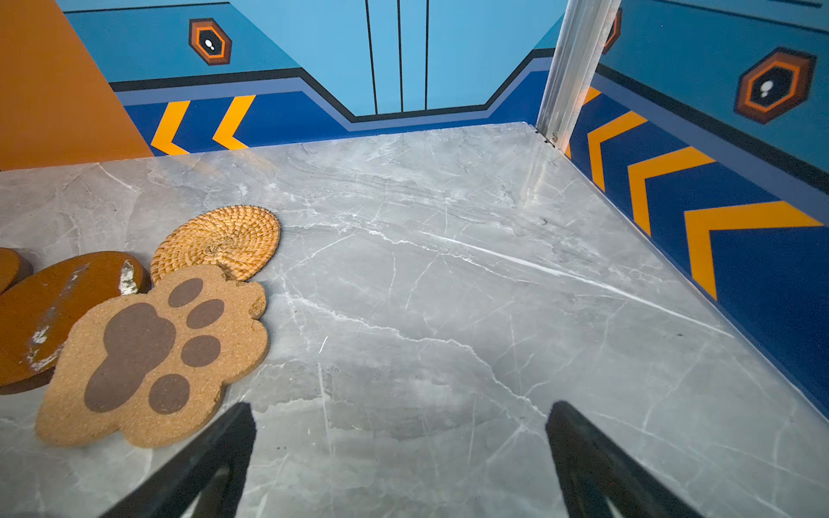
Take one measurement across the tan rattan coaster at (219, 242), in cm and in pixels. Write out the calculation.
True size: about 10.9 cm
Opposite edges: (160, 244), (279, 242)
Size in the image = sqrt((279 - 160)^2 + (244 - 242)^2) = 119 px
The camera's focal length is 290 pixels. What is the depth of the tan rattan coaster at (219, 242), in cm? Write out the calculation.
Distance = focal length * true size / size in the image = 290 * 10.9 / 119 = 26.6 cm
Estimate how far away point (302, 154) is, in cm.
38.1
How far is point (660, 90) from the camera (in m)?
0.299
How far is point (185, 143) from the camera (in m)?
0.413
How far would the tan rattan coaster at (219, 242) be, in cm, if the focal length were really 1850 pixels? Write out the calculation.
Distance = focal length * true size / size in the image = 1850 * 10.9 / 119 = 169.5 cm
